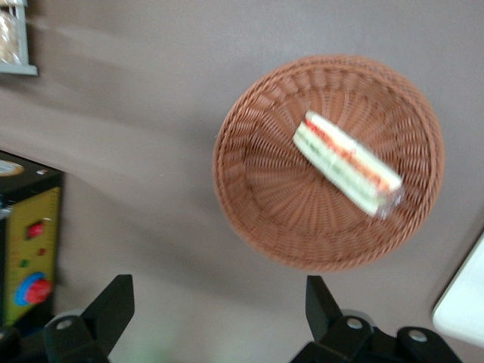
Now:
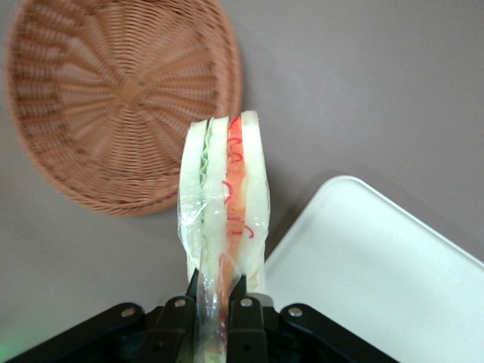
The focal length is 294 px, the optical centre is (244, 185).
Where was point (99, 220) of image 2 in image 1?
[299, 270]
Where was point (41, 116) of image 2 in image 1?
[244, 206]
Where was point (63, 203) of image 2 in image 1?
[263, 265]
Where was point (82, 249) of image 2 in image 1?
[288, 295]
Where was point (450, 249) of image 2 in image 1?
out of view
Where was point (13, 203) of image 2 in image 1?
[219, 274]
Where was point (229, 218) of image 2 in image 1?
out of view
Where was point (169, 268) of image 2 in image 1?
[368, 292]
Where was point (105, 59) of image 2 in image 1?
[288, 146]
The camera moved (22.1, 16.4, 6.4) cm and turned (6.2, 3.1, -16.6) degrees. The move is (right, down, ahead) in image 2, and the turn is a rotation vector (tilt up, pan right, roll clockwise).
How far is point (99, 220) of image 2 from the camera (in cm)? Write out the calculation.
Same point in image 1: (299, 270)
Lens distortion: small
Corrected for the turn = (299, 270) rotated by (-6.2, -3.1, 16.6) degrees = (253, 315)
Disparity in x = 253 - 99 = 154 px
Pixels from centre = 253 - 244 = 9 px
Depth = (focal length * move right - pixels from centre * move ahead) / disparity = (294 * 22.1 - 9 * 6.4) / 154 = (6497.4 - 57.6) / 154 = 6439.8 / 154 = 41.8 cm
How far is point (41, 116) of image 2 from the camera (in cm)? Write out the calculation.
Same point in image 1: (244, 206)
Lens distortion: small
Corrected for the turn = (244, 206) rotated by (-6.2, -3.1, 16.6) degrees = (217, 235)
Disparity in x = 217 - 41 = 176 px
Pixels from centre = 217 - 244 = -27 px
Depth = (focal length * move right - pixels from centre * move ahead) / disparity = (294 * 22.1 - (-27) * 6.4) / 176 = (6497.4 - (-172.8)) / 176 = 6670.2 / 176 = 37.9 cm
